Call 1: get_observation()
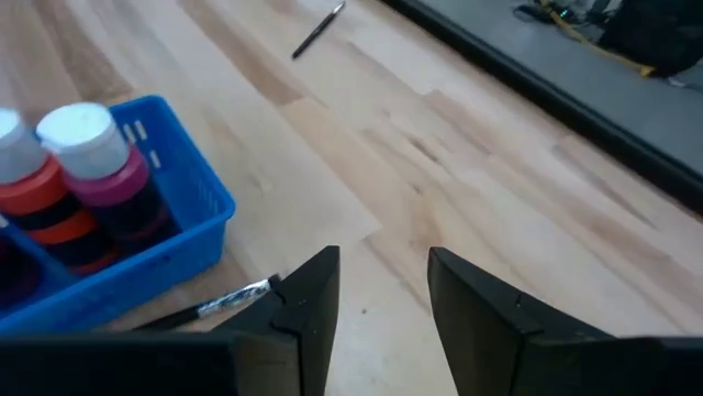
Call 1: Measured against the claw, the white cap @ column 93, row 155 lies left.
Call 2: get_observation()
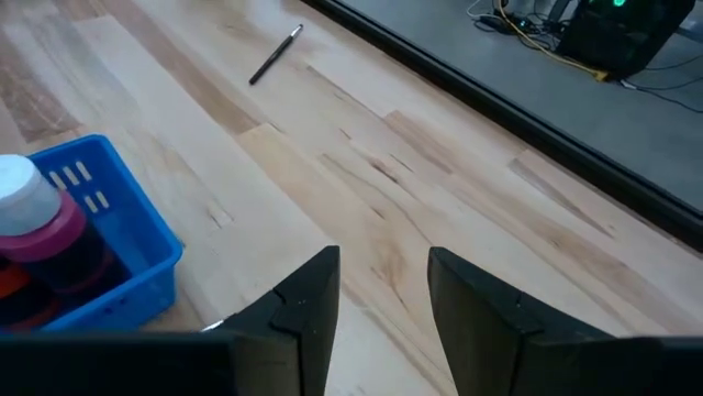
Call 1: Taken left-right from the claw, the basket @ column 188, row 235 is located 0.090 metres to the left.
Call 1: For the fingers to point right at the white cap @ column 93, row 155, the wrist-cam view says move up.
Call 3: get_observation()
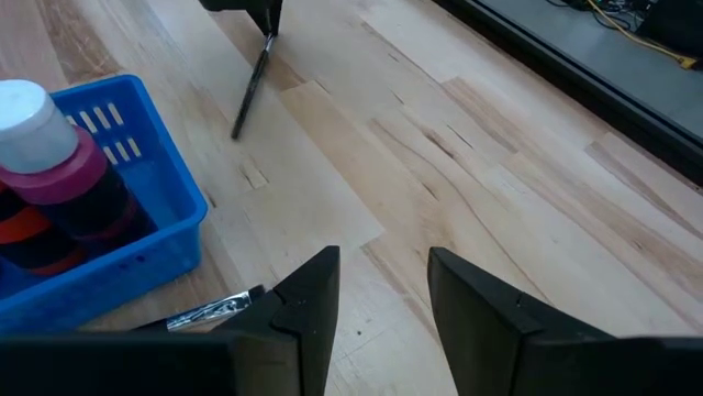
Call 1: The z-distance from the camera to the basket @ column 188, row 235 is 0.173 metres.
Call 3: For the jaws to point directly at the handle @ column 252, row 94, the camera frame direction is up.
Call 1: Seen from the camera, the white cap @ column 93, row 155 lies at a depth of 0.151 metres.
